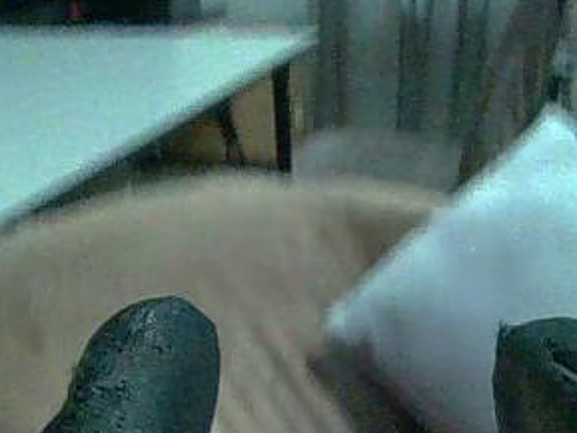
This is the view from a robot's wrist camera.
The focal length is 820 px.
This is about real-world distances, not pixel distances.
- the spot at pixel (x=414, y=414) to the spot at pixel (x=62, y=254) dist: 0.28m.
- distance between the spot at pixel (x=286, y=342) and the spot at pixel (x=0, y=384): 0.22m.
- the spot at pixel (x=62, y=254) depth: 0.52m.
